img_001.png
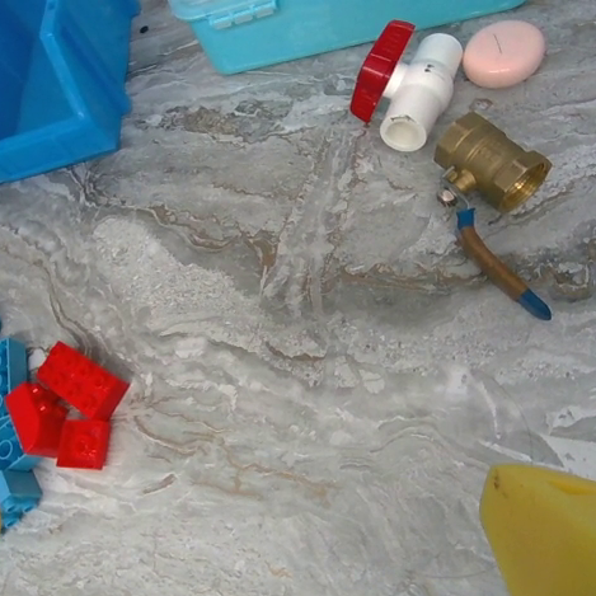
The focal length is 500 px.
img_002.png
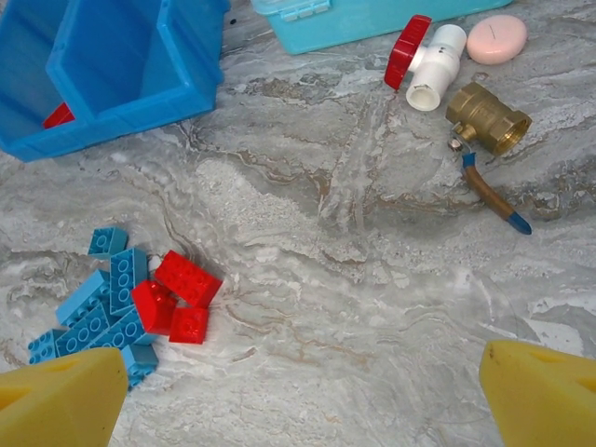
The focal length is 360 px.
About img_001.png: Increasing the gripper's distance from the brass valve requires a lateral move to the left.
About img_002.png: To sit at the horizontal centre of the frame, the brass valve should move left.
